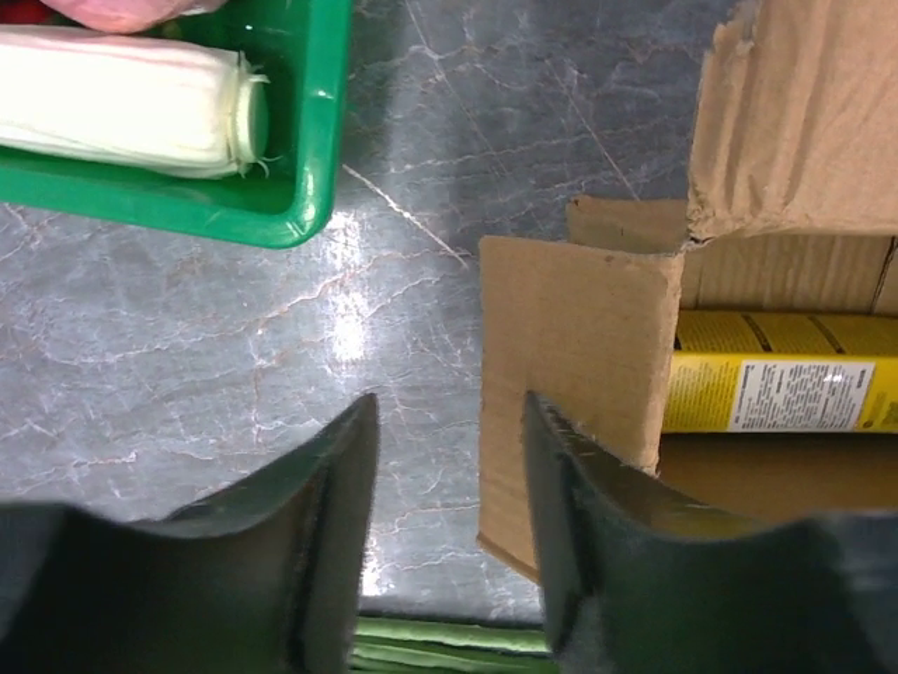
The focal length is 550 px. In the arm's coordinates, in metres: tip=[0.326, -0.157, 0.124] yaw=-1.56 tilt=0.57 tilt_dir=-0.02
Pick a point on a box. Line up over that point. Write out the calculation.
Box: pixel (796, 143)
Going straight down, the gripper lands at: (446, 308)
Error right in the picture ≈ 0.068 m
Error up in the picture ≈ 0.067 m
Picture right, in the arm's axes = (cos(yaw), sin(yaw)) = (cos(-1.56), sin(-1.56)) = (0.011, -1.000)
Picture up, in the arm's axes = (-sin(yaw), cos(yaw)) = (1.000, 0.011)
Move = error right · picture right + error up · picture up = 0.068 · (0.011, -1.000) + 0.067 · (1.000, 0.011) = (0.068, -0.067) m
New position = tip + move = (0.326, -0.157) + (0.068, -0.067) = (0.394, -0.224) m
Distance to move = √(0.068² + (-0.067)²) = 0.095 m
Lined up before moving (within 0.02 m)? 0.095 ≥ 0.02, so no
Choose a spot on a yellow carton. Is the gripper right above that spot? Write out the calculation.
Yellow carton: pixel (749, 372)
Going straight down, the gripper lands at: (446, 308)
Error right in the picture ≈ 0.125 m
Error up in the picture ≈ -0.017 m
Picture right, in the arm's axes = (cos(yaw), sin(yaw)) = (cos(-1.56), sin(-1.56)) = (0.011, -1.000)
Picture up, in the arm's axes = (-sin(yaw), cos(yaw)) = (1.000, 0.011)
Move = error right · picture right + error up · picture up = 0.125 · (0.011, -1.000) + (-0.017) · (1.000, 0.011) = (-0.016, -0.125) m
New position = tip + move = (0.326, -0.157) + (-0.016, -0.125) = (0.310, -0.282) m
Distance to move = √((-0.016)² + (-0.125)²) = 0.126 m
Lined up (within 0.02 m)? 0.126 ≥ 0.02, so no
